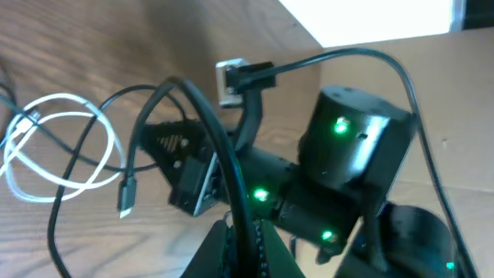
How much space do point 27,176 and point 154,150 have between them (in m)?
0.16

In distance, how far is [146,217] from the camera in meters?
0.45

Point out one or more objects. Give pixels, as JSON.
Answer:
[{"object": "plug", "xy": [127, 201]}, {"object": "black cable", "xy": [202, 107]}]

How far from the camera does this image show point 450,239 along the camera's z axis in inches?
9.03

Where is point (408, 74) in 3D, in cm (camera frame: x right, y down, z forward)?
(46.3, -18.4, 84.8)

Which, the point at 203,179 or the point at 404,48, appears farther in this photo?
the point at 404,48

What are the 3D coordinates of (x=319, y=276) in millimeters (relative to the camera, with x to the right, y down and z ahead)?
(219, 419, 917)

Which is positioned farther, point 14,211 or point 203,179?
point 14,211

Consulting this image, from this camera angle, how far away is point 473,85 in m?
0.76

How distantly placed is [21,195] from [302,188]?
294 millimetres

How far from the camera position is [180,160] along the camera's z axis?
26.7 centimetres

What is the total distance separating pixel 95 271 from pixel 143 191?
0.390 ft

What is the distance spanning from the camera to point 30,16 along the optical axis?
30.3 cm

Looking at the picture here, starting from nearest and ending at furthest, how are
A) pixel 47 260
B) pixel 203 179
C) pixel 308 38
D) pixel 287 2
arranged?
pixel 203 179 < pixel 47 260 < pixel 287 2 < pixel 308 38

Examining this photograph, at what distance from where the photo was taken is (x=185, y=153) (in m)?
0.26

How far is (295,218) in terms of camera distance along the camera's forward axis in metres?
0.23

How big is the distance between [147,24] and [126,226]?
292 mm

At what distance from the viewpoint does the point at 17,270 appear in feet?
1.03
